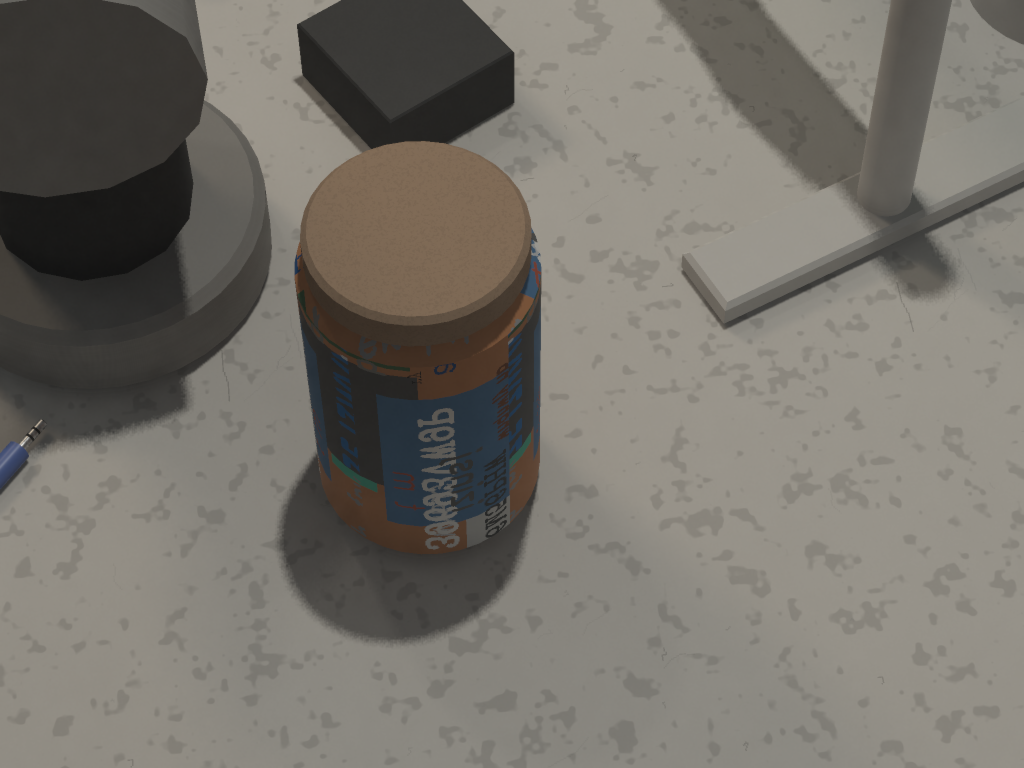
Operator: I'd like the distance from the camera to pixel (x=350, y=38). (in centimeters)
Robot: 97 cm
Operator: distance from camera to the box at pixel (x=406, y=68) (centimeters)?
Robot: 96 cm
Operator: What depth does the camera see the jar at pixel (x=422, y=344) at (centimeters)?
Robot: 77 cm
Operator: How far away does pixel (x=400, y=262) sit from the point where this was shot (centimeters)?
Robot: 77 cm
